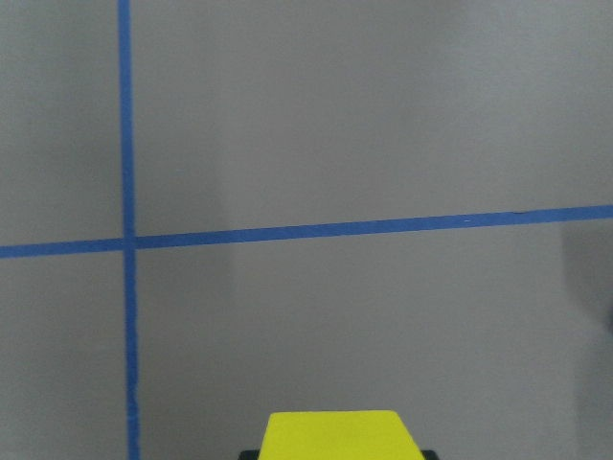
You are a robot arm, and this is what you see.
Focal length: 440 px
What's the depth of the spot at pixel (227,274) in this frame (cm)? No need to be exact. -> 35
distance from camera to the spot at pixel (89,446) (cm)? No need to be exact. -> 35
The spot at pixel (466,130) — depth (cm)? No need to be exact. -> 34
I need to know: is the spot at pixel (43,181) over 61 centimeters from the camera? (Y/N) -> N
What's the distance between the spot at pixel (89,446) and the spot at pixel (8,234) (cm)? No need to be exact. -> 18
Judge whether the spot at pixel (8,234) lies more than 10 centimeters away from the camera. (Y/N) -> Y
